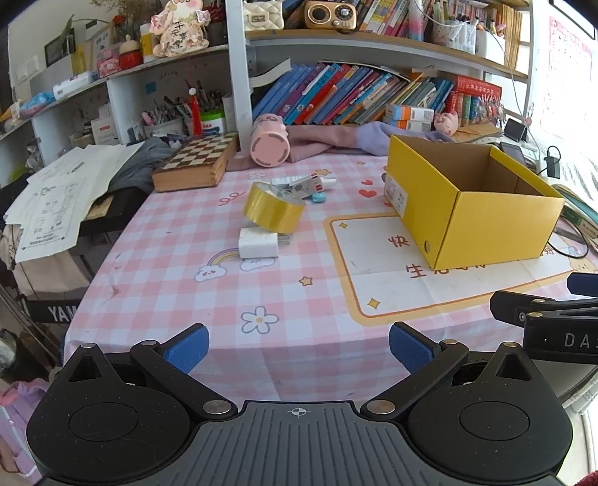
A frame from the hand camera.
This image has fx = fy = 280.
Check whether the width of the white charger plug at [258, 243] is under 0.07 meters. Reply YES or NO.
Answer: YES
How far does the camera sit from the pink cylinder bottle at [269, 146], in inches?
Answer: 21.9
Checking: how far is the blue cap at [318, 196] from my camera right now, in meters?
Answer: 0.462
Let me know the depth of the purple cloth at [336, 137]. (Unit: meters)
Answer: 0.633
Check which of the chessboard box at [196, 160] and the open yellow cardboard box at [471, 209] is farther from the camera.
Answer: chessboard box
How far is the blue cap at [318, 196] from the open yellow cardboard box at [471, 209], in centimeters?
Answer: 25.7
